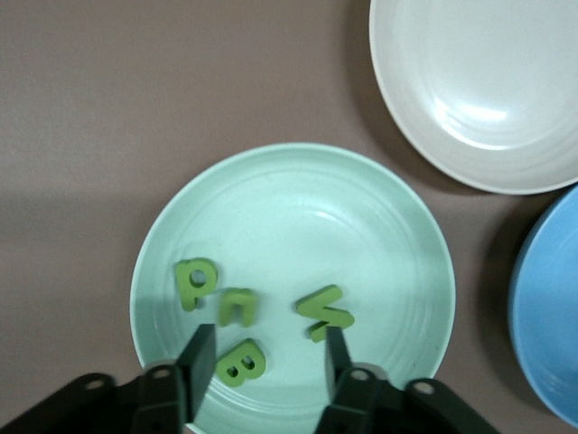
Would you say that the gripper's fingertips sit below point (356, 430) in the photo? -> no
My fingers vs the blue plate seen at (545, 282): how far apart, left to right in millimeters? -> 179mm right
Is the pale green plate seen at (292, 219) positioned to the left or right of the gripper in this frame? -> right
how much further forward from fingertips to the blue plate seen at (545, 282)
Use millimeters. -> 69mm
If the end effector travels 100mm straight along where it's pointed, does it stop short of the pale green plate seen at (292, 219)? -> no
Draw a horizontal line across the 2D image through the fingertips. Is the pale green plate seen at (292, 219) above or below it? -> above
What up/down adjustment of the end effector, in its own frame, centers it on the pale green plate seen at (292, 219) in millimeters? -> 58mm up
